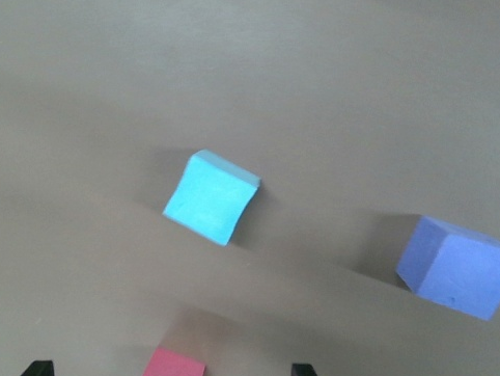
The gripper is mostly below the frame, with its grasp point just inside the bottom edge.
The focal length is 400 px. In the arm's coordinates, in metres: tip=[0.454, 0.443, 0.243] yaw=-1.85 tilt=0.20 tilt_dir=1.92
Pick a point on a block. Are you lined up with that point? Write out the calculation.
Block: at (454, 266)
Spot straight below the gripper: (224, 244)
Gap right in the image ≈ 0.187 m
Gap up in the image ≈ -0.012 m
Image right, in the arm's axes = (cos(yaw), sin(yaw)) = (cos(-1.85), sin(-1.85)) = (-0.276, -0.961)
Image up, in the arm's axes = (-sin(yaw), cos(yaw)) = (0.961, -0.276)
Move = gap right · image right + gap up · image up = 0.187 · (-0.276, -0.961) + (-0.012) · (0.961, -0.276) = (-0.063, -0.176) m
Target = tip + move = (0.454, 0.443) + (-0.063, -0.176) = (0.391, 0.267) m
Distance to move = √((-0.063)² + (-0.176)²) = 0.187 m
Lined up (within 0.02 m)? 0.187 ≥ 0.02, so no
